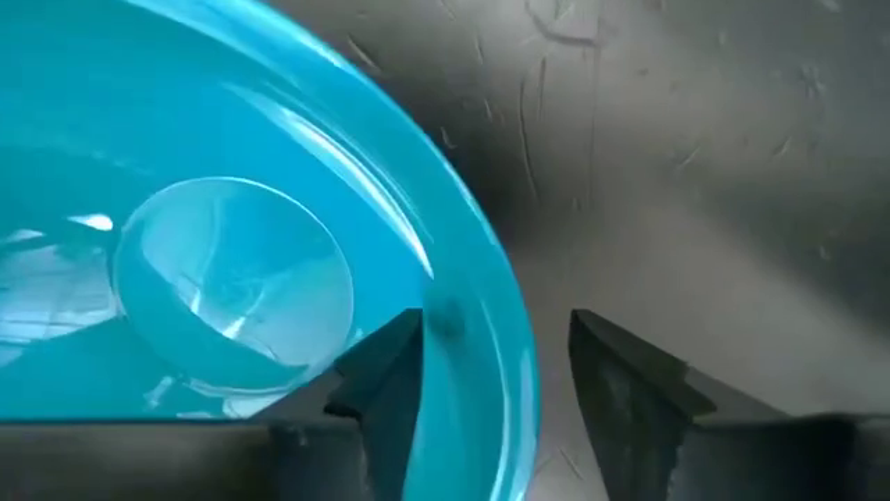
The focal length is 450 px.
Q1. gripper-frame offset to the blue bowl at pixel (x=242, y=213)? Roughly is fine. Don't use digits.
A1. left by seven centimetres; up by two centimetres; forward by two centimetres

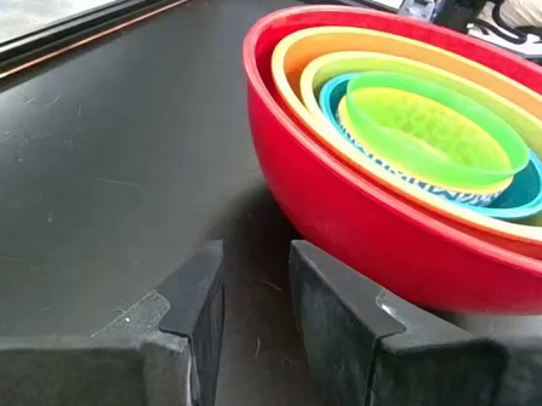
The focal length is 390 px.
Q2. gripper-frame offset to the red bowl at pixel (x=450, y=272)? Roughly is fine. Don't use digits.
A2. right by eight centimetres; down by three centimetres; forward by four centimetres

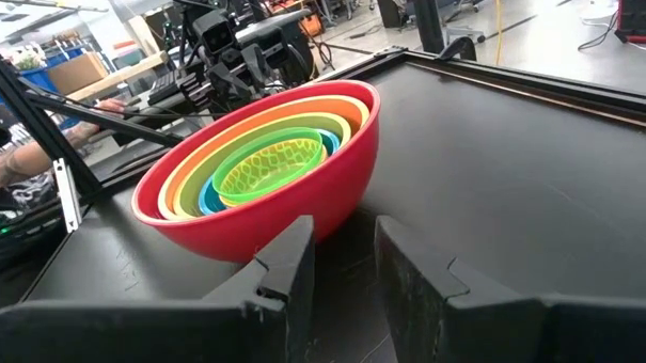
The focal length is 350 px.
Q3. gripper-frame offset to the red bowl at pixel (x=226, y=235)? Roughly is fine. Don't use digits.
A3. left by seven centimetres; down by eight centimetres; forward by twelve centimetres

